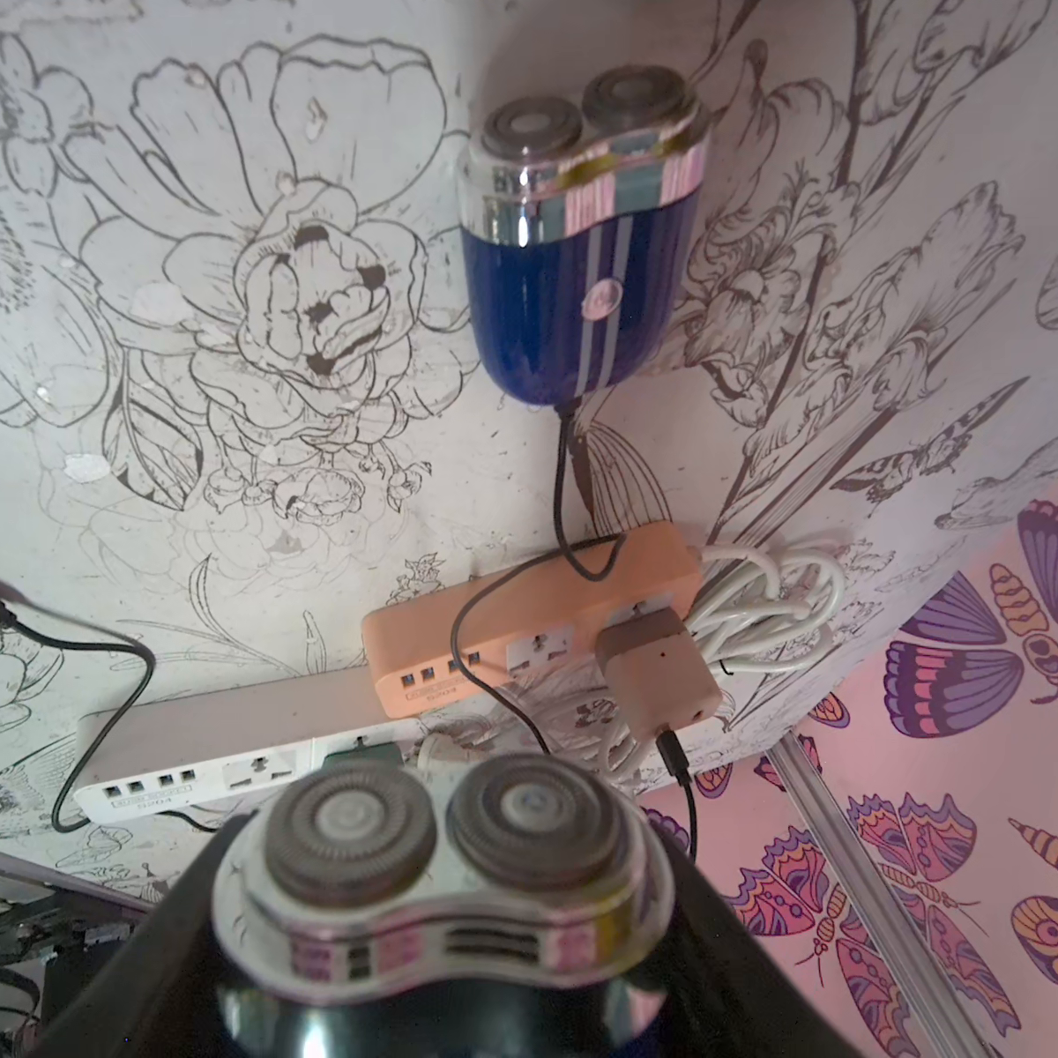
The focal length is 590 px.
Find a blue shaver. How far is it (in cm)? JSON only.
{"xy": [577, 185], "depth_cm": 12.1}
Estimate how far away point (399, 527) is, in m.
0.237
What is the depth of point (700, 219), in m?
0.174
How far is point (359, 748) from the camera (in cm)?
30.3
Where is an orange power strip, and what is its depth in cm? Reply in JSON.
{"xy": [531, 629], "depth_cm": 26.7}
